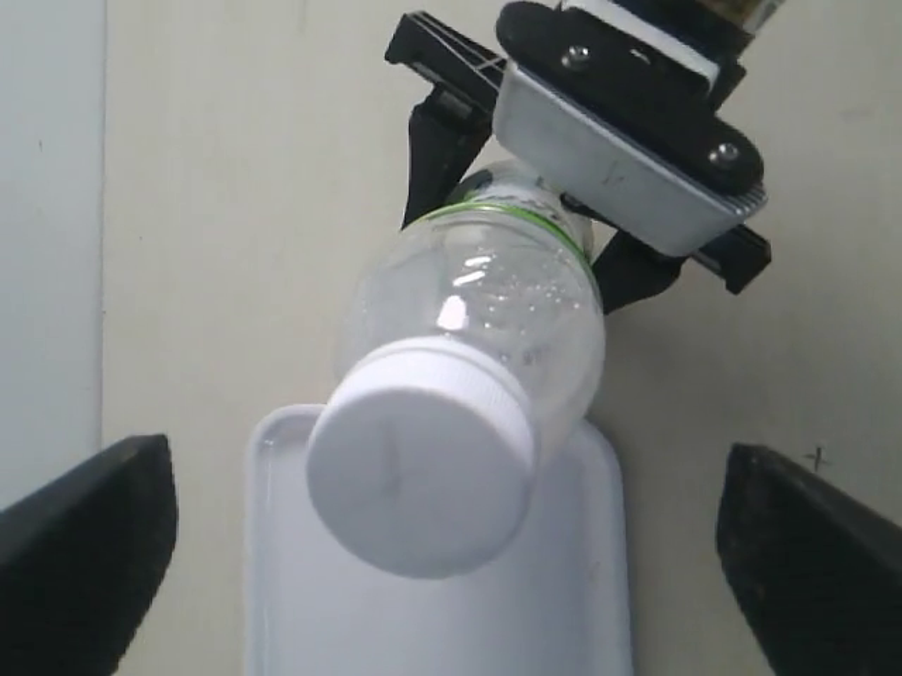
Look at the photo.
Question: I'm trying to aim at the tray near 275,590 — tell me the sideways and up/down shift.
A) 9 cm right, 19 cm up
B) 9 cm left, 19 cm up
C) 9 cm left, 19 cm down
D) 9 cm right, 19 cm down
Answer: C

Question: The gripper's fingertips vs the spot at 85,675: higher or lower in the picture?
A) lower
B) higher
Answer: B

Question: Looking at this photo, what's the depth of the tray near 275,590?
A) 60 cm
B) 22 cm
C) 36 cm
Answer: C

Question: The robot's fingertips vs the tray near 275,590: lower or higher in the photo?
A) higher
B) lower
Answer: A

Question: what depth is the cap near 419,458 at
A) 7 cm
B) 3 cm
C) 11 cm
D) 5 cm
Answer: C

